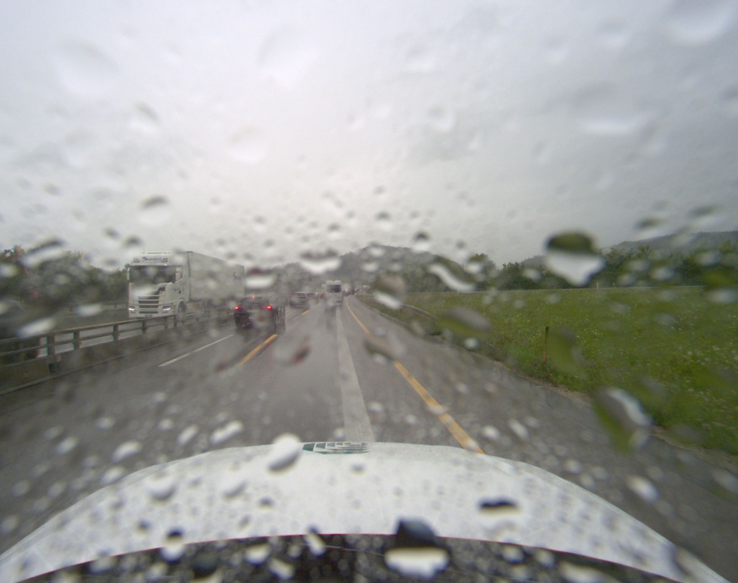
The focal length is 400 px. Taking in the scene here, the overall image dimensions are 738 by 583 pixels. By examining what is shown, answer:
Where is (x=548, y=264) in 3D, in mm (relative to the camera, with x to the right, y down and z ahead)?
(26666, -4046, 63612)

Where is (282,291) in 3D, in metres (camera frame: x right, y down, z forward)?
(-3.62, -0.03, 16.22)

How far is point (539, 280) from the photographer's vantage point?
2429 inches

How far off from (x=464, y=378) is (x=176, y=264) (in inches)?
767

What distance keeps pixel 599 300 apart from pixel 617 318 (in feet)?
29.5

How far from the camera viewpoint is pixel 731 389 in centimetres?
713

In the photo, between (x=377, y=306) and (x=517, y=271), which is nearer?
(x=377, y=306)

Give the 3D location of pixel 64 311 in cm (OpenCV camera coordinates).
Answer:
(-624, 40, 767)

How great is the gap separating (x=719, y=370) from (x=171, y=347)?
43.9 ft

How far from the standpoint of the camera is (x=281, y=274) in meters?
16.0

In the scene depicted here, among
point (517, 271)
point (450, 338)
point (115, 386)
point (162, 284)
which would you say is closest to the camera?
point (115, 386)

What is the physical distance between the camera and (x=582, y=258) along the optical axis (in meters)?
56.3

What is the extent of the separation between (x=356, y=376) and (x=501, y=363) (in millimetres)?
3548

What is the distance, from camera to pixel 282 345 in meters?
16.2

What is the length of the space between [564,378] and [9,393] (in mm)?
8934

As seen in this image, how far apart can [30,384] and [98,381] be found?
165 centimetres

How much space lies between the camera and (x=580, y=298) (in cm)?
2630

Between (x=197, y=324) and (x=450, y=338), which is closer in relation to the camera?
(x=450, y=338)

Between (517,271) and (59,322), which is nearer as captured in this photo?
(59,322)

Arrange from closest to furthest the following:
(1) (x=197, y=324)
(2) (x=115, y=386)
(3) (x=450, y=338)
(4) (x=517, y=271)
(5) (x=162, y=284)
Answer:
(2) (x=115, y=386) → (3) (x=450, y=338) → (1) (x=197, y=324) → (5) (x=162, y=284) → (4) (x=517, y=271)

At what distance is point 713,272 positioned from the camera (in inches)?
1906

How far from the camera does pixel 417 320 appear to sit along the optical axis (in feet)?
60.1

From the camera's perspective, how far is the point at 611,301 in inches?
951
